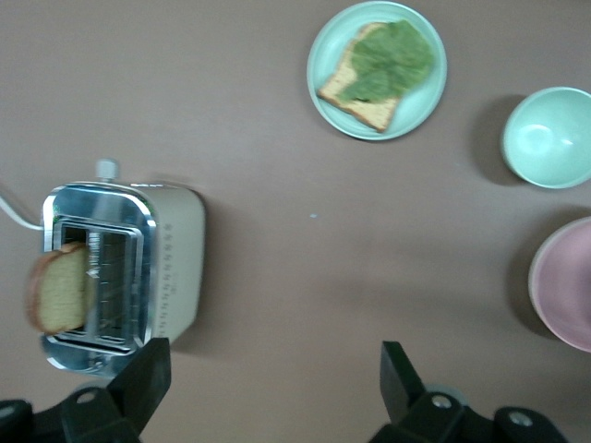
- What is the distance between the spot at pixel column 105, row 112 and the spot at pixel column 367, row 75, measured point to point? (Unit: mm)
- 437 millimeters
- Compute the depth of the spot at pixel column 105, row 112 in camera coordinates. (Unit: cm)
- 60.4 centimeters
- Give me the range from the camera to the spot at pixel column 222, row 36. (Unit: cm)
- 57.2 centimeters
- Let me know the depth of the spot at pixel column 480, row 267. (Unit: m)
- 0.563 meters
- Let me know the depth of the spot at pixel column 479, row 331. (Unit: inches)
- 22.5 inches
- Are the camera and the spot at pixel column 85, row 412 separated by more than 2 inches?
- yes
